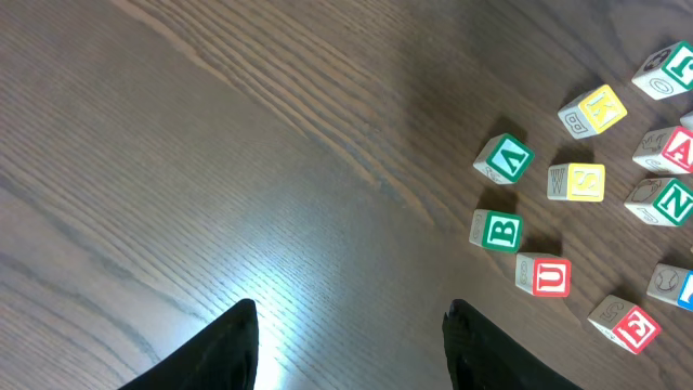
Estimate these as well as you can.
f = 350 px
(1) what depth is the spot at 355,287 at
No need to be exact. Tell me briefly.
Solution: Roughly 31 cm from the viewpoint.
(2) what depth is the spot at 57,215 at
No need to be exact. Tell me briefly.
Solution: Roughly 31 cm from the viewpoint.
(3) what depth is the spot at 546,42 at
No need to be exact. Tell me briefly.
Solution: Roughly 31 cm from the viewpoint.
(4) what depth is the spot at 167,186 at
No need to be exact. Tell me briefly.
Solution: Roughly 31 cm from the viewpoint.
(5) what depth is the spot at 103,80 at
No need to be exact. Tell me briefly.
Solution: Roughly 31 cm from the viewpoint.
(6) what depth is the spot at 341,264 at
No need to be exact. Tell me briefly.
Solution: Roughly 31 cm from the viewpoint.
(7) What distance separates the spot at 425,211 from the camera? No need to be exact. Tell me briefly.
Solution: That's 31 cm.
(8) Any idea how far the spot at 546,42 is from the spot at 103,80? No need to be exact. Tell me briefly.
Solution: Straight line: 40 cm.
